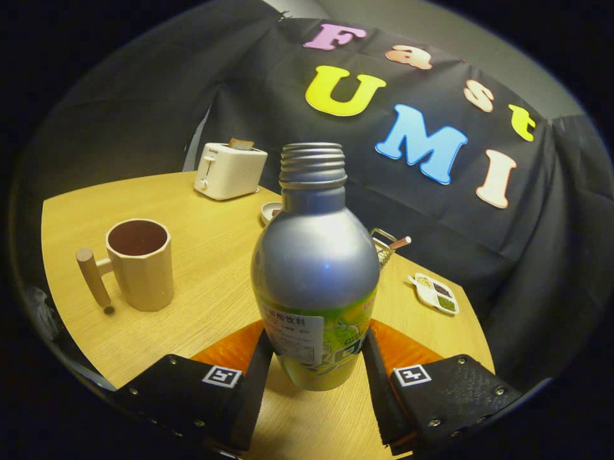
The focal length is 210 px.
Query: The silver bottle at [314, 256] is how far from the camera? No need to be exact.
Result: Roughly 8 cm from the viewpoint.
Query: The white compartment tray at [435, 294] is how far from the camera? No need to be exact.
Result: Roughly 44 cm from the viewpoint.
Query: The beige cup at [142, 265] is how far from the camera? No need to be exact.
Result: Roughly 18 cm from the viewpoint.
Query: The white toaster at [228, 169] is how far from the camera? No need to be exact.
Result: Roughly 57 cm from the viewpoint.
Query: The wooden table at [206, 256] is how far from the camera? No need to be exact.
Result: Roughly 37 cm from the viewpoint.
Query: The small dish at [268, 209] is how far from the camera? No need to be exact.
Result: Roughly 61 cm from the viewpoint.
